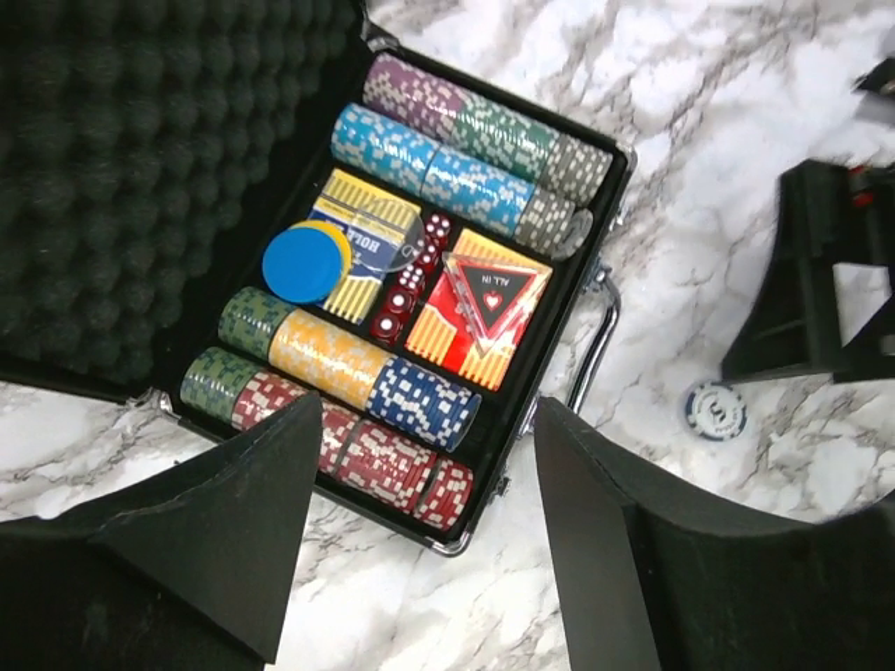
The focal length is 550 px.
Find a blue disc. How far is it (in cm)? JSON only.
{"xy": [302, 259], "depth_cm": 34.8}
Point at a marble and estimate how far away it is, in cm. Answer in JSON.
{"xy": [725, 91], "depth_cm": 43.2}
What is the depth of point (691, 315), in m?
0.392
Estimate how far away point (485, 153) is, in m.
0.370
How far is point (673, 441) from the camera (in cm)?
37.3
